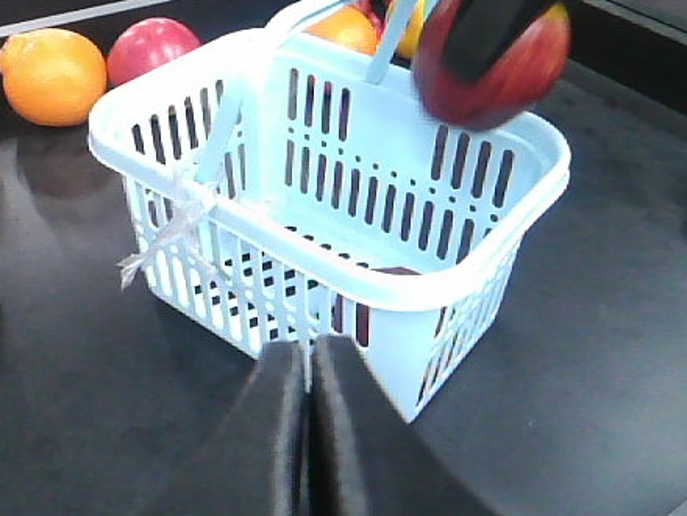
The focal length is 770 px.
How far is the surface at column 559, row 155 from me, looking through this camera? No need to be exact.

18 inches

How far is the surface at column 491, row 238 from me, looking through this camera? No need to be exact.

16 inches

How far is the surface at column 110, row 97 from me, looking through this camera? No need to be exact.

19 inches

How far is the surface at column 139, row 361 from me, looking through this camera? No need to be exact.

21 inches

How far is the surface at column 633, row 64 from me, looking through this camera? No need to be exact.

33 inches

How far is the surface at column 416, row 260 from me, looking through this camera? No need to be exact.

24 inches

